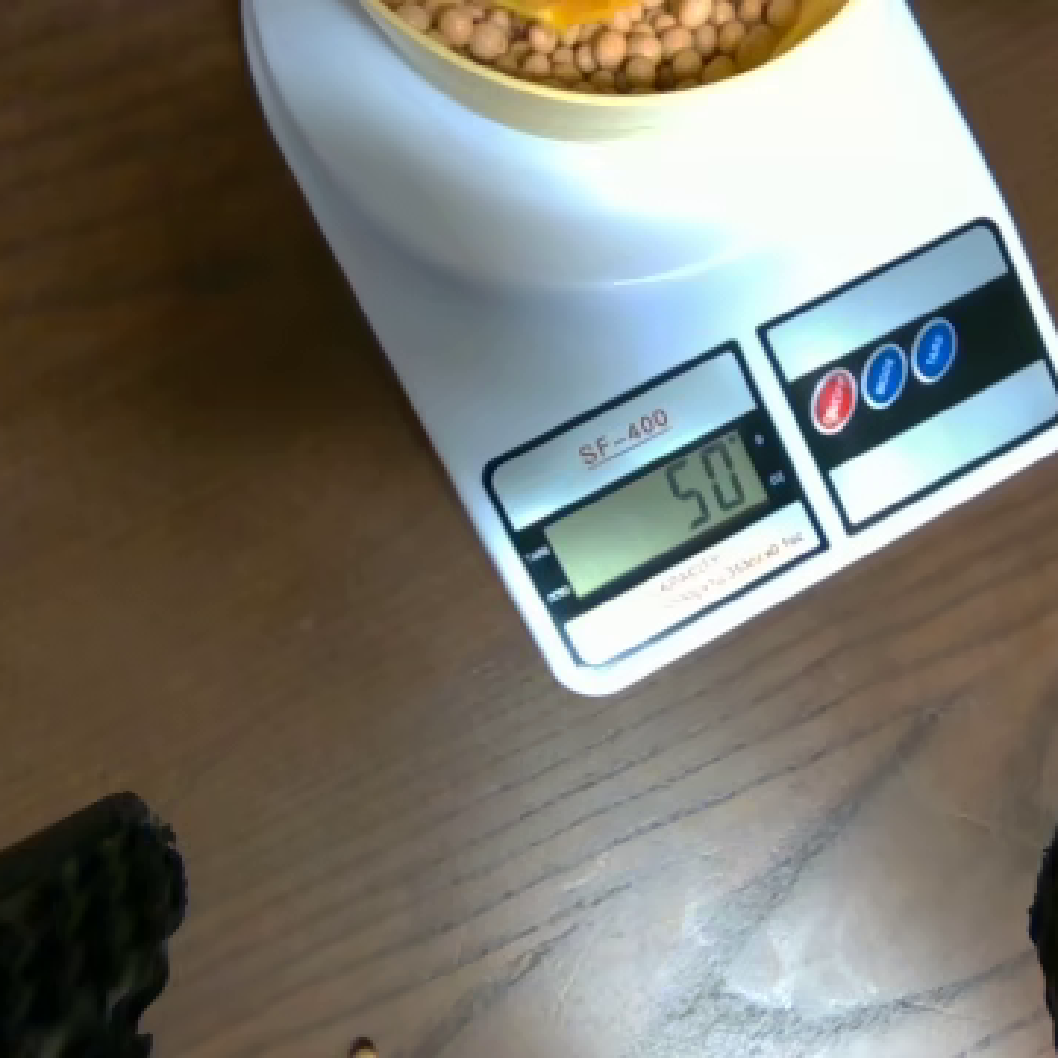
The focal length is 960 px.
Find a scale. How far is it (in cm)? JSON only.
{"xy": [645, 268], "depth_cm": 20.8}
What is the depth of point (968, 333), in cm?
23.6
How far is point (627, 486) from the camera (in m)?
0.223
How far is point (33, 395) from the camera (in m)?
0.224
